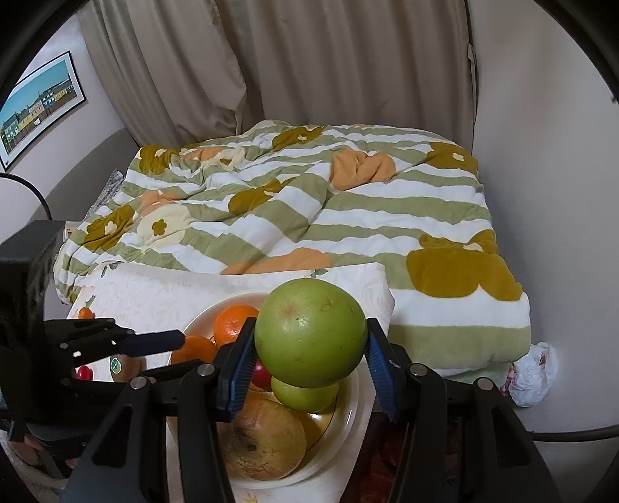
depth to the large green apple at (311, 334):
86 mm
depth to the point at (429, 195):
583 mm
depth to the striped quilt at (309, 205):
631 mm
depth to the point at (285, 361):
87 mm
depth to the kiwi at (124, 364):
214 mm
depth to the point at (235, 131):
1201 mm
